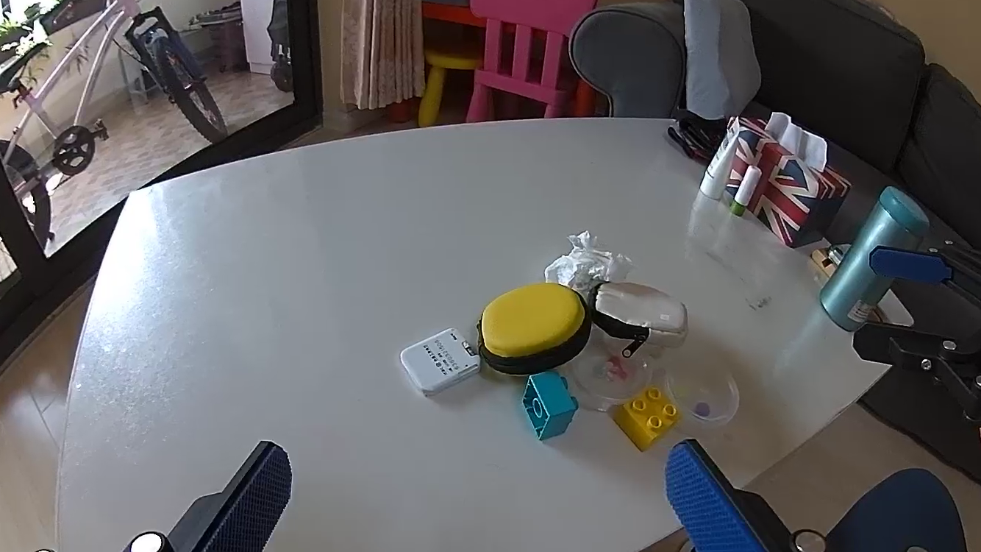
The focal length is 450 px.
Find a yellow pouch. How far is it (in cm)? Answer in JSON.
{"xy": [529, 330], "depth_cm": 28.9}
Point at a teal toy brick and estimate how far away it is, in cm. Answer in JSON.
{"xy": [549, 407], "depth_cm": 26.5}
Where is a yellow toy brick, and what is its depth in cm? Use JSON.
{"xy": [648, 416], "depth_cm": 28.0}
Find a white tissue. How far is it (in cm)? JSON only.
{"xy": [798, 141], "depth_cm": 44.8}
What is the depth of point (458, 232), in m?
0.418
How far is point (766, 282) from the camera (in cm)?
41.7
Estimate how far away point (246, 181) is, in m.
0.461
